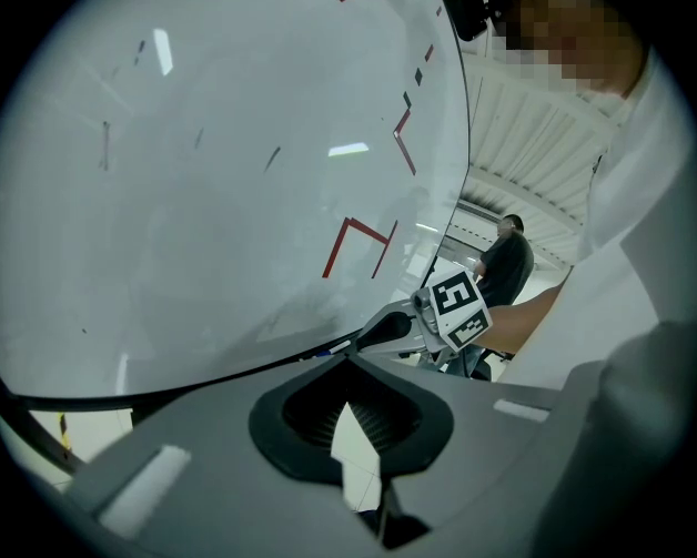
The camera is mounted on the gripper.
How far is the surface at (x=291, y=314) beyond the surface at (x=300, y=156) as seen from the camera? A rough figure will do.
8 centimetres
Okay, the surface at (x=359, y=151) versus the surface at (x=349, y=225): which one's closer to the camera?
the surface at (x=359, y=151)
What distance is there between the surface at (x=291, y=314) and the surface at (x=444, y=308)? A rough figure will do.
19 centimetres
